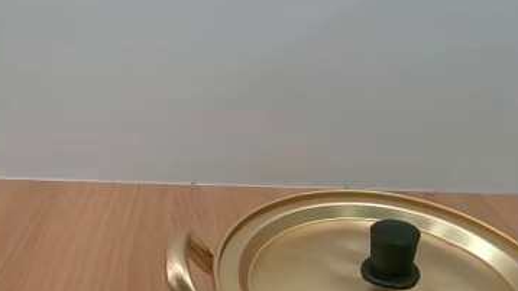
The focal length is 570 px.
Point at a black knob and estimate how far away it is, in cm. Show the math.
Pixel: (391, 268)
Edges: (390, 287), (392, 220)
Apparent size = √((392 − 390)² + (287 − 220)²) = 67 px
Real size ≈ 3.1 cm
Distance = focal length × real size ÷ apparent size = 570 × 3.1 ÷ 67 = 26.4 cm
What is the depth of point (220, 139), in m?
0.491
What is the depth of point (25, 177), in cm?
51.6
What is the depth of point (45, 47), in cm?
45.5
